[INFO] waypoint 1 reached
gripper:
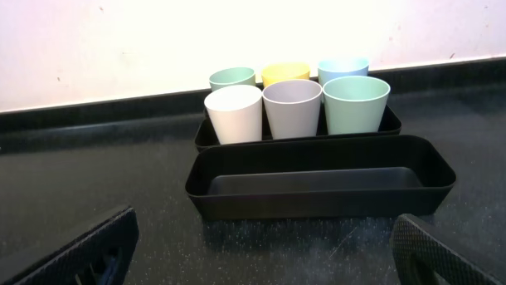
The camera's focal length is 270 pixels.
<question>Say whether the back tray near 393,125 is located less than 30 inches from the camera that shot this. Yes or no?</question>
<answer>yes</answer>
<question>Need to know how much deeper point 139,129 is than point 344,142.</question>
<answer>7.9 inches</answer>
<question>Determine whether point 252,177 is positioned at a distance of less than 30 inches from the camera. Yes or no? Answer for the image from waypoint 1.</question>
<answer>yes</answer>
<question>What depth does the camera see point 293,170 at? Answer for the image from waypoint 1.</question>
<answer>13.9 inches</answer>
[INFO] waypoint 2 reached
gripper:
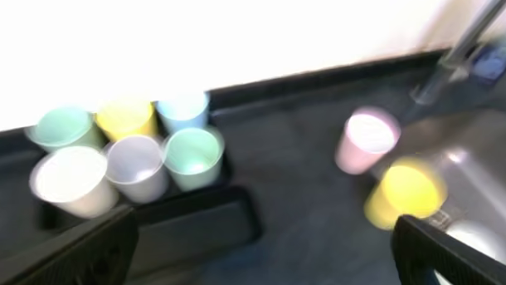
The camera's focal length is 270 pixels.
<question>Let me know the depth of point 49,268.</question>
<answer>2.5 inches</answer>
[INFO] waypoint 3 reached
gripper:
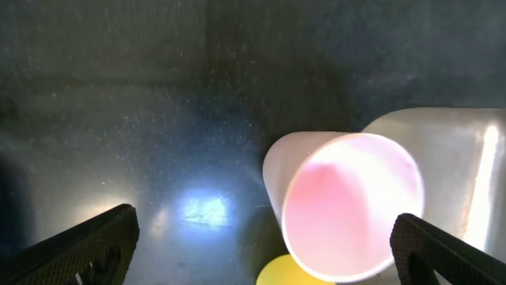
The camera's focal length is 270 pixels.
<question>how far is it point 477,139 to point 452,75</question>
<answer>2.8 inches</answer>
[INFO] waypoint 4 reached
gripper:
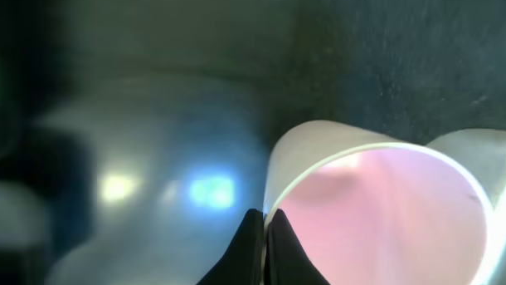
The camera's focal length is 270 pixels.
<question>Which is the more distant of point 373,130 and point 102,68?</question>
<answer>point 373,130</answer>
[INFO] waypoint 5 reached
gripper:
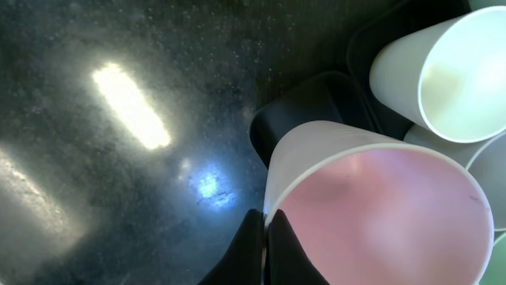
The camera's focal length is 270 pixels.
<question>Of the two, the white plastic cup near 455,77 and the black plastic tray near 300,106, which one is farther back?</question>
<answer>the black plastic tray</answer>
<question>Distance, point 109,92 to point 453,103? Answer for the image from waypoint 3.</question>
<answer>11.5 inches</answer>
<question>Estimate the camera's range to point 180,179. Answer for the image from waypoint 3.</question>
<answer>7.5 inches</answer>
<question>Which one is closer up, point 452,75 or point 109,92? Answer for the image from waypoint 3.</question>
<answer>point 109,92</answer>
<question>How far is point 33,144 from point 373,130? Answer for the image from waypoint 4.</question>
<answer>9.7 inches</answer>
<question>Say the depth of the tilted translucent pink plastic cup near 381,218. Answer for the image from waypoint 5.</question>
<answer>5.8 inches</answer>
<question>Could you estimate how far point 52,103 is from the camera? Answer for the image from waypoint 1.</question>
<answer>22.6 inches</answer>
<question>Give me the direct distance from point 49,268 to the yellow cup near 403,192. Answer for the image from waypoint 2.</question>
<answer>16.5 inches</answer>
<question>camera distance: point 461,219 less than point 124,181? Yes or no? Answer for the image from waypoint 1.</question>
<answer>yes</answer>
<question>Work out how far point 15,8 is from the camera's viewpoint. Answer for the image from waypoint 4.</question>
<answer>6.0 inches</answer>
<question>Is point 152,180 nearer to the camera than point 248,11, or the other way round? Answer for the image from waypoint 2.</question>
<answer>point 152,180</answer>
